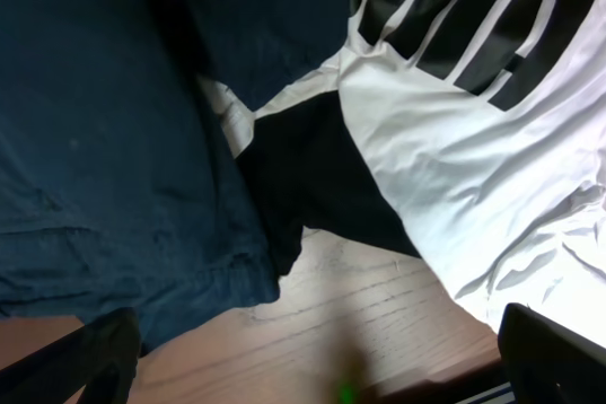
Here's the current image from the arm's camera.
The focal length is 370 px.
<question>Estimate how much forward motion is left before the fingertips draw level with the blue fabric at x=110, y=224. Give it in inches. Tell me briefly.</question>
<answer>Looks like 5.7 inches.</answer>
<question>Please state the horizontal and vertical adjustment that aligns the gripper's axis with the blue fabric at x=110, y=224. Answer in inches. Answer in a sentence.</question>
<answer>Move 5.5 inches to the left and 1.8 inches down.</answer>
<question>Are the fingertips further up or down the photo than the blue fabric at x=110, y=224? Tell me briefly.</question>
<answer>In the photo, the fingertips appear further down.</answer>
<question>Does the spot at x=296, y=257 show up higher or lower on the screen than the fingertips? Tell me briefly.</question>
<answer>The spot at x=296, y=257 is higher in the picture.</answer>
